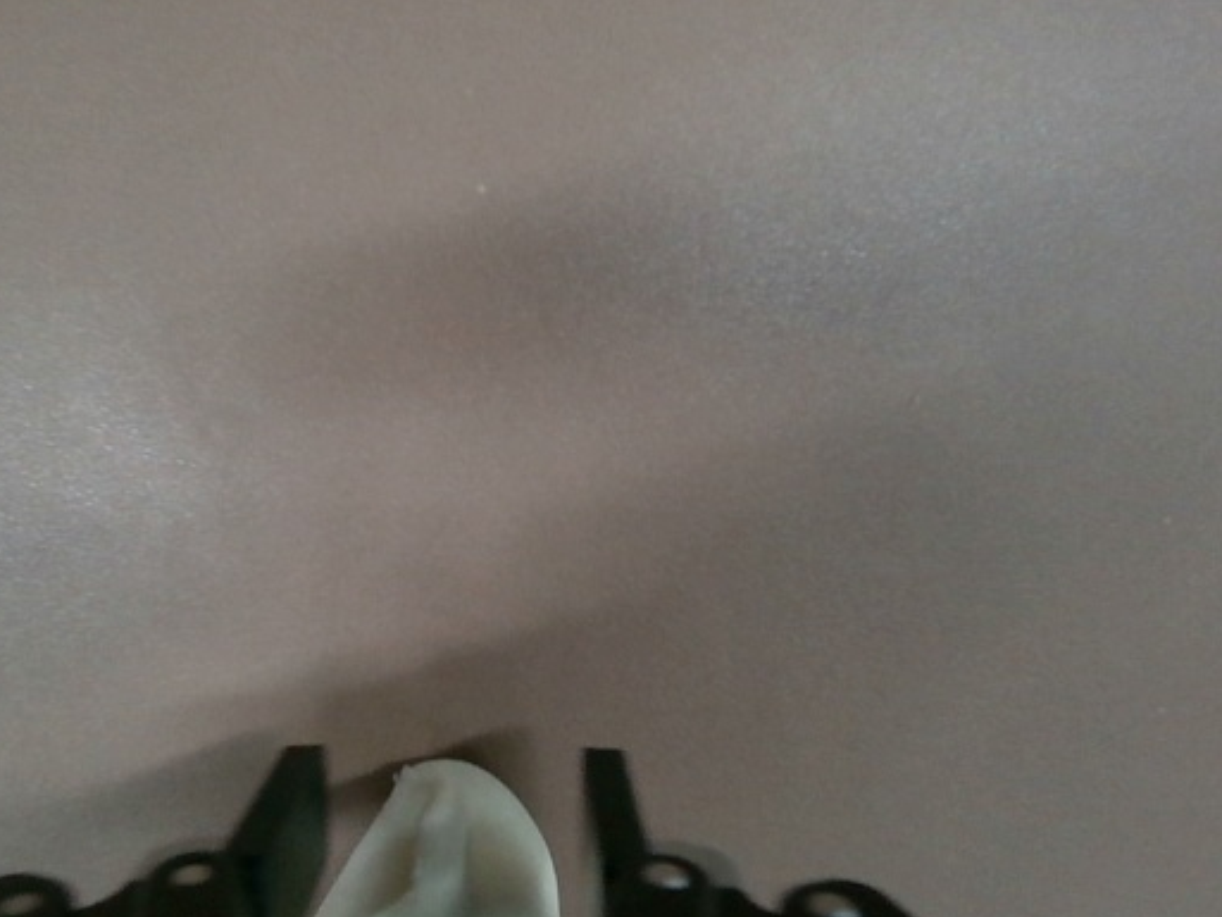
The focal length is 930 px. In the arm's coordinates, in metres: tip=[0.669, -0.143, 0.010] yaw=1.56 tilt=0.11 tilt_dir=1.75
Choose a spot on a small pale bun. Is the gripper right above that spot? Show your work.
Small pale bun: at (437, 915)
Where the gripper would land: (449, 833)
Offset right in the image ≈ -0.003 m
Offset up in the image ≈ -0.005 m
Image right, in the arm's axes = (cos(yaw), sin(yaw)) = (cos(1.56), sin(1.56)) = (0.011, 1.000)
Image up, in the arm's axes = (-sin(yaw), cos(yaw)) = (-1.000, 0.011)
Move = offset right · image right + offset up · image up = -0.003 · (0.011, 1.000) + (-0.005) · (-1.000, 0.011) = (0.005, -0.003) m
Target = tip + move = (0.669, -0.143) + (0.005, -0.003) = (0.674, -0.146) m
Length of the move = √(0.005² + (-0.003)²) = 0.006 m
Lined up (within 0.02 m)? 0.006 < 0.02, so yes
